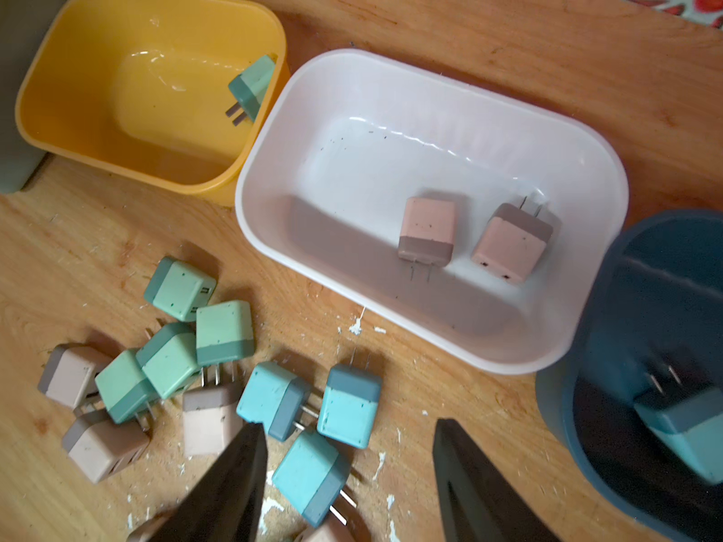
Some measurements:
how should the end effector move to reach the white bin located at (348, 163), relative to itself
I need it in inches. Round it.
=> left by 0 / up by 2 / forward by 9
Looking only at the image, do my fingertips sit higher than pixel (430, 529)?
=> yes
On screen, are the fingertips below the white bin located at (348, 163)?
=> yes
